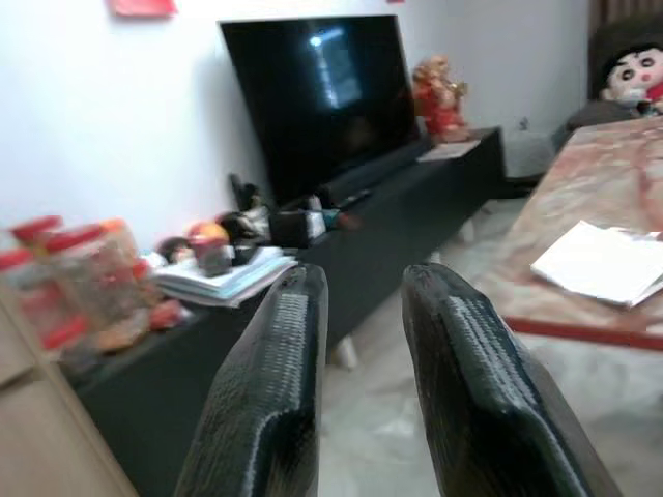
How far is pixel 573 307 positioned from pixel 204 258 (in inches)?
31.55

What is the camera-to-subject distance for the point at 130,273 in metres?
0.938

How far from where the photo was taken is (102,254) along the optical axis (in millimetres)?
857

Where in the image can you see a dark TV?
(310, 98)

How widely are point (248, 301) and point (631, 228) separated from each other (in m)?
0.764

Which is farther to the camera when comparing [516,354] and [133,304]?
[133,304]

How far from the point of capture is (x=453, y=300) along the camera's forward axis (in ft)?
0.240

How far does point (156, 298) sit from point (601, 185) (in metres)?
0.949

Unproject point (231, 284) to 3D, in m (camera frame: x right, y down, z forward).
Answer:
(-0.229, 0.084, 0.934)

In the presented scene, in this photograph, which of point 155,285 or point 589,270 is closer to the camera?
point 589,270

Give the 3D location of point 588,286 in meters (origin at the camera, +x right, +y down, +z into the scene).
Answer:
(0.230, 0.037, 0.384)

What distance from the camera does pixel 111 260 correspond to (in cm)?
87.5

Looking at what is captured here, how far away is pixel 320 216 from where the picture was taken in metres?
1.238

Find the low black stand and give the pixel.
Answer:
(414, 197)

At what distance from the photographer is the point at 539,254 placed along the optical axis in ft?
1.534

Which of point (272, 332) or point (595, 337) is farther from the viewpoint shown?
point (595, 337)

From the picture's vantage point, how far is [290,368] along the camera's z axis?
6.0 centimetres

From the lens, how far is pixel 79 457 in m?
0.627
